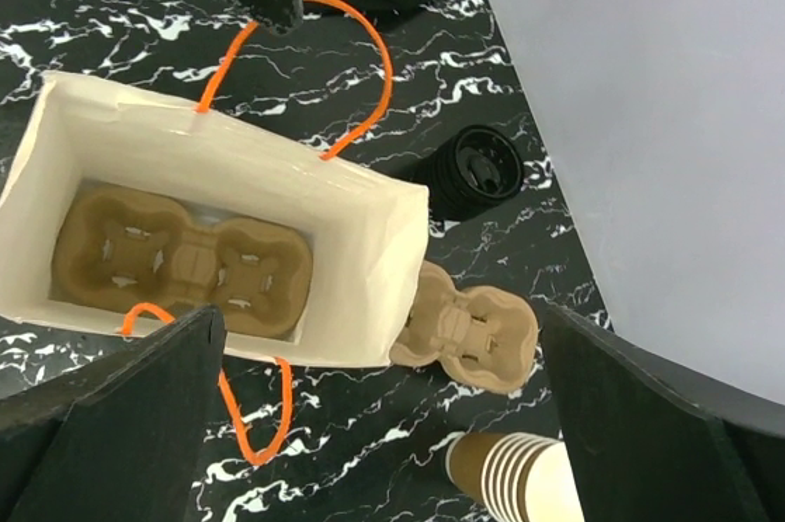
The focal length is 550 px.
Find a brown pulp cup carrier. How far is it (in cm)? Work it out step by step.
Pixel: (480, 330)
Edges: (454, 380), (488, 286)
Span in pixels = √((488 - 454)² + (380 - 286)²) = 100 px
True span ≈ 10.5 cm
Distance from the camera = focal length · true span / span in pixels = 550 · 10.5 / 100 = 57.8 cm
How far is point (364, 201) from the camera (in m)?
0.37
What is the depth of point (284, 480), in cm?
53.6
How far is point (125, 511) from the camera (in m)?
0.09
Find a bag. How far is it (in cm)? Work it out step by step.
Pixel: (99, 131)
Edges: (18, 154), (427, 218)
Span in pixels = √((427 - 18)² + (218 - 154)²) = 414 px
True span ≈ 21.4 cm
Distance from the camera = focal length · true span / span in pixels = 550 · 21.4 / 414 = 28.4 cm
